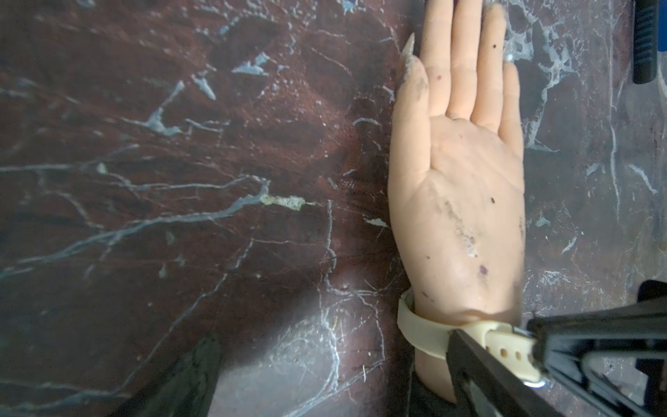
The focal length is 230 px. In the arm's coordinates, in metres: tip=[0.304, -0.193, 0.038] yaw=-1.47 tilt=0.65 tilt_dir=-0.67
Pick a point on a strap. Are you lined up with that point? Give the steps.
Strap: at (505, 343)
Where the gripper would land if lowered straight down: (310, 316)
Offset right in the image ≈ 0.064 m
Offset up in the image ≈ -0.003 m
Image right, in the arm's axes = (cos(yaw), sin(yaw)) = (cos(-1.47), sin(-1.47)) = (0.101, -0.995)
Image up, in the arm's axes = (-sin(yaw), cos(yaw)) = (0.995, 0.101)
Move = offset right × image right + offset up × image up = 0.064 × (0.101, -0.995) + (-0.003) × (0.995, 0.101) = (0.003, -0.064) m
Goal = tip + move = (0.304, -0.193) + (0.003, -0.064) = (0.307, -0.257) m
Length of the move = √(0.003² + (-0.064)²) = 0.064 m
Lined up (within 0.02 m)? 0.064 ≥ 0.02, so no
